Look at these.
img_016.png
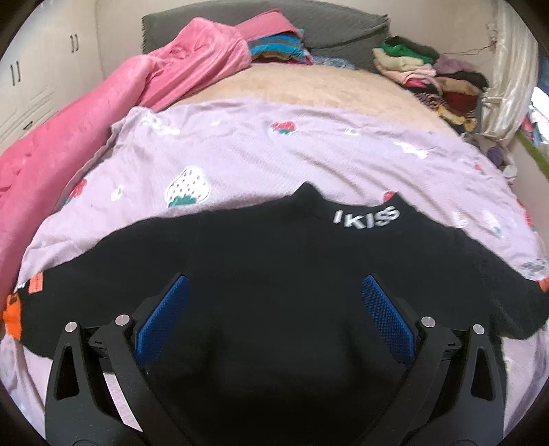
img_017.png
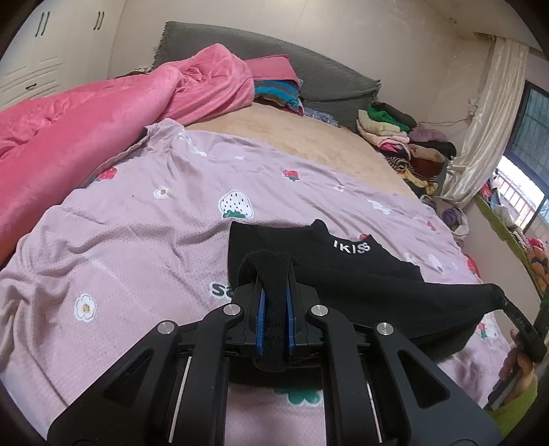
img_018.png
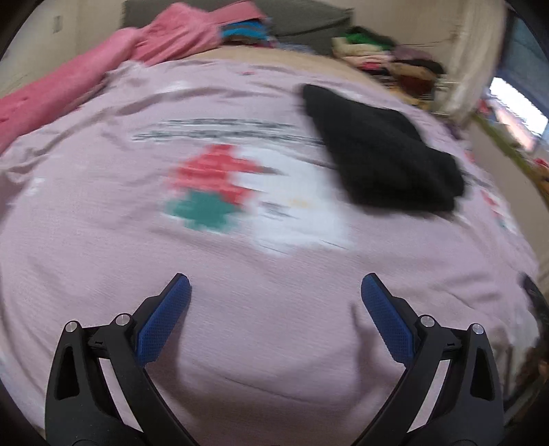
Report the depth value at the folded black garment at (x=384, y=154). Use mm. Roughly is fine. Around 170 mm.
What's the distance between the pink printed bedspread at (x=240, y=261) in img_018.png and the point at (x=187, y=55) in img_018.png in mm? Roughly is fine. Just about 1079 mm.
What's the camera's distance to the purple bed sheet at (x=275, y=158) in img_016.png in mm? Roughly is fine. Looks like 319 mm.
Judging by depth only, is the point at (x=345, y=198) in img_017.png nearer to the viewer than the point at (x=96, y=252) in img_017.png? no
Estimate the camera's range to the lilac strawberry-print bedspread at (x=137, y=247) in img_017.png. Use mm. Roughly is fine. I'd estimate 238 mm.
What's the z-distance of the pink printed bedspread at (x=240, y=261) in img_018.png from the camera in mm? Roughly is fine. 126 mm, roughly.
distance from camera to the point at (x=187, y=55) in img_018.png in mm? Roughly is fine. I'd estimate 727 mm.
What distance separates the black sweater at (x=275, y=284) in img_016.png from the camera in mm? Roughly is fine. About 172 mm from the camera.
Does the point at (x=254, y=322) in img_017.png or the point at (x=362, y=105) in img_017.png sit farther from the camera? The point at (x=362, y=105) in img_017.png, I'd say.
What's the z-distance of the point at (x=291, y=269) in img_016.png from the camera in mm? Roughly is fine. 184 mm from the camera.
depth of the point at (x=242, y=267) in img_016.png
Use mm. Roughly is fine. About 183 mm.
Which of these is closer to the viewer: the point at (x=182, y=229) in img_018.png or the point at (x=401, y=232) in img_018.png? the point at (x=182, y=229) in img_018.png
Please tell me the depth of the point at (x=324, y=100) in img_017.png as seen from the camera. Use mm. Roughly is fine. The camera is 1705 mm from the point at (x=324, y=100) in img_017.png.
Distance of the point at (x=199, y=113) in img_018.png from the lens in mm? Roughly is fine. I'd estimate 247 mm.
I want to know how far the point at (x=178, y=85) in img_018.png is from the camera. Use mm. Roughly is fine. Somewhere near 291 mm.
